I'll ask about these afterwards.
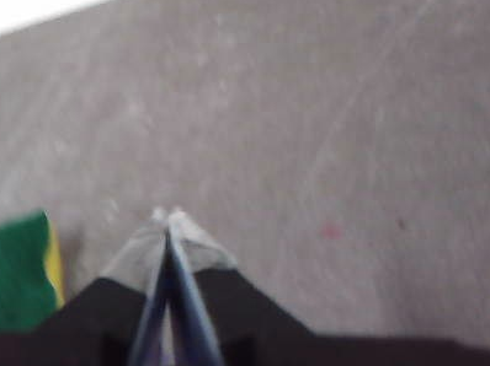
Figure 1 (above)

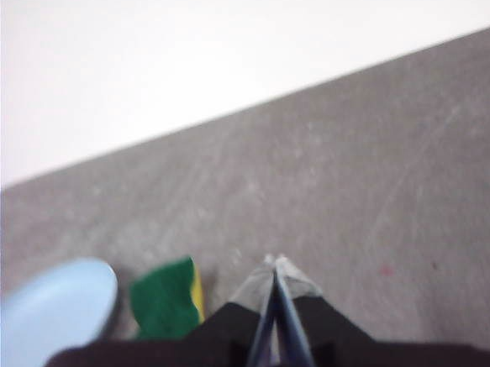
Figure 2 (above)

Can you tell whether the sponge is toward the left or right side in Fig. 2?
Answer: Left
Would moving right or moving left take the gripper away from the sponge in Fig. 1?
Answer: Right
